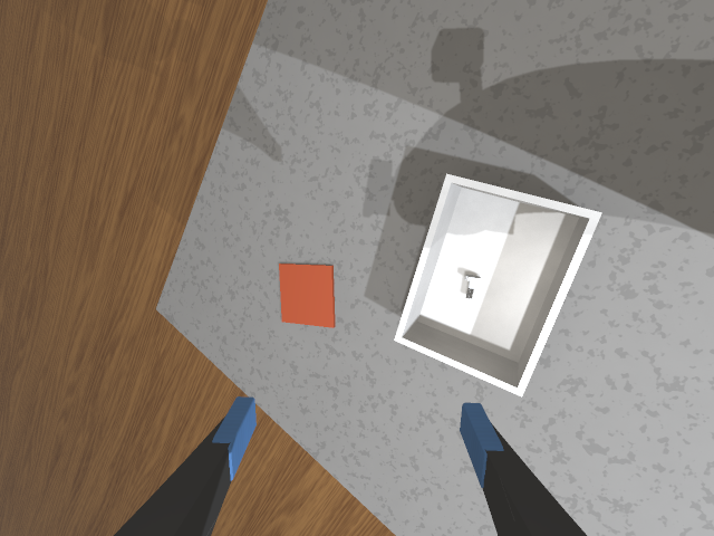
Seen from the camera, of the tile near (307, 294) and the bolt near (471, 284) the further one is the tile.
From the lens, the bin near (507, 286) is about 0.332 m away.
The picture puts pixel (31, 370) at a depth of 1.952 m.
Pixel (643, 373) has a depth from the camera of 0.301 m.
